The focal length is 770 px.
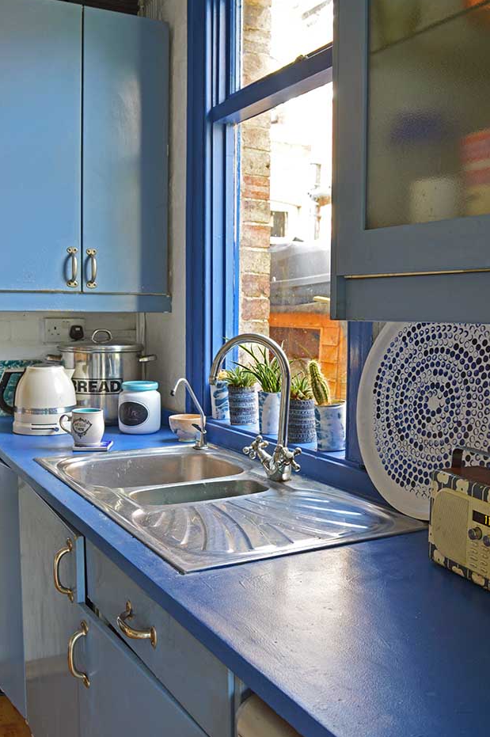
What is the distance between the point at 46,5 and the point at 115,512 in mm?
1737

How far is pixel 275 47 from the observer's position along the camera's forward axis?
2328 mm

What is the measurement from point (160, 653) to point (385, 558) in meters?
0.39

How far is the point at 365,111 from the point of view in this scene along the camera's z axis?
1144 mm

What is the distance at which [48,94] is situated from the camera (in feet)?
8.13

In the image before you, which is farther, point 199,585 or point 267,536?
point 267,536

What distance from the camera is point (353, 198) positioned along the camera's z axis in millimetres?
1160

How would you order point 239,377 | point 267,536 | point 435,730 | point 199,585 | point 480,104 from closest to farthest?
point 435,730 → point 480,104 → point 199,585 → point 267,536 → point 239,377

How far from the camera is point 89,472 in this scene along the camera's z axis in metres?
2.10

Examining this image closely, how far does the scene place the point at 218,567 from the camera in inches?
48.8

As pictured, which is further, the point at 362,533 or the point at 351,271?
the point at 362,533

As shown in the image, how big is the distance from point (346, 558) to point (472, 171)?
2.16ft

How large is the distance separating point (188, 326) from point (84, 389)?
0.43 metres

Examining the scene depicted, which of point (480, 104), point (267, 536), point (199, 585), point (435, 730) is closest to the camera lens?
point (435, 730)

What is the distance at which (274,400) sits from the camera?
2098 mm

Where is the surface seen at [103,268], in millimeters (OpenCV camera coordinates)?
(-475, -335, 2598)

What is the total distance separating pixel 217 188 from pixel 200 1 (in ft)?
1.94

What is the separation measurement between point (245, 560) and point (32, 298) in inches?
59.2

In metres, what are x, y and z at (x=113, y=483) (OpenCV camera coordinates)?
(-0.36, 0.32, 2.14)

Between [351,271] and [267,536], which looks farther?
[267,536]

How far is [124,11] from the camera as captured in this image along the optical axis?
2707 millimetres

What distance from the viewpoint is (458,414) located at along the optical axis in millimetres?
1411

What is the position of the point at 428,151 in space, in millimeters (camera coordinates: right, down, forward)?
(252, -298, 1052)
